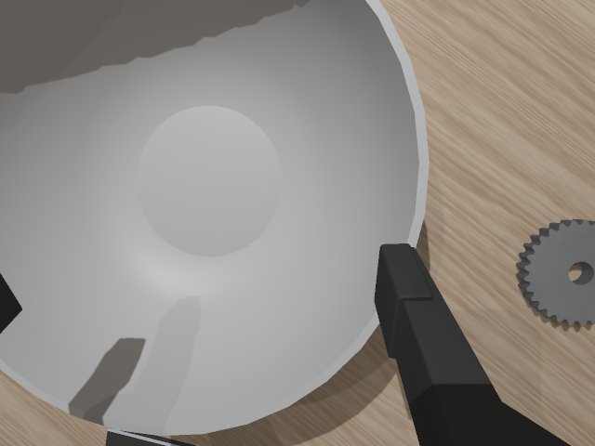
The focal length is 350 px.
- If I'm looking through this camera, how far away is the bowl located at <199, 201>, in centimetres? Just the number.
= 17.2
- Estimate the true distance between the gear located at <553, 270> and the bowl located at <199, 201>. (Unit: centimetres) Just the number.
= 16.7
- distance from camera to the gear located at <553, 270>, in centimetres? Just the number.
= 15.4
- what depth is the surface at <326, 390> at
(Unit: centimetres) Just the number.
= 17.5
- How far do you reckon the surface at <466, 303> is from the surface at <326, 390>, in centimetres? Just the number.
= 8.1
